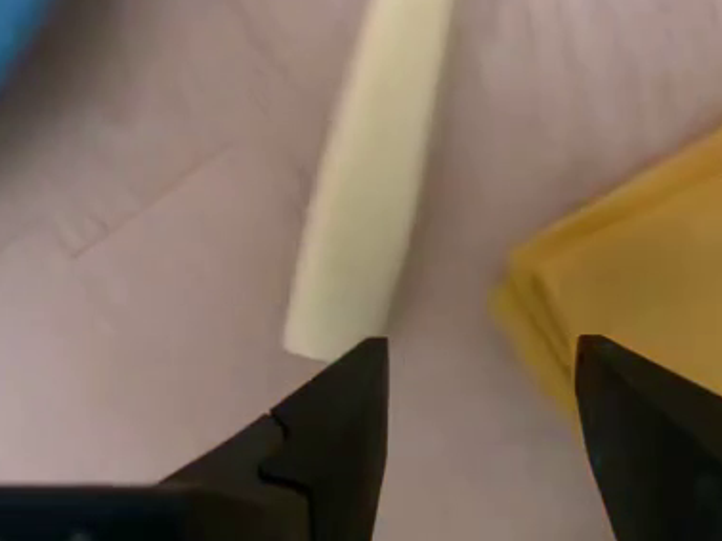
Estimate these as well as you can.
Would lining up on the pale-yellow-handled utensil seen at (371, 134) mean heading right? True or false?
false

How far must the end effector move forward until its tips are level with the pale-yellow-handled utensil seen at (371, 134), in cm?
~2 cm

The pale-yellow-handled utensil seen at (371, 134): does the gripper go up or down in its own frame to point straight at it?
up

